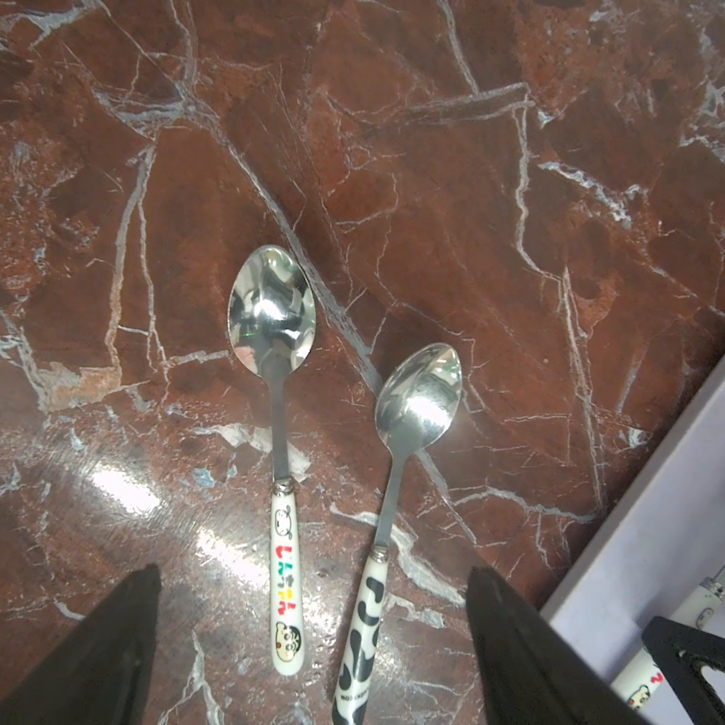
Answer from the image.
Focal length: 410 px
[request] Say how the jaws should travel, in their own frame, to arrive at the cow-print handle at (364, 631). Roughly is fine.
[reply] 0.02 meters right, 0.10 meters down and 0.05 meters forward
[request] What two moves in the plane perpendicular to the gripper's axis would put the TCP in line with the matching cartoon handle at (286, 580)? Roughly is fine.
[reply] 0.01 meters left and 0.08 meters down
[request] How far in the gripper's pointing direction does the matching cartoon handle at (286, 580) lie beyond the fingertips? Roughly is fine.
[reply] 0.06 meters
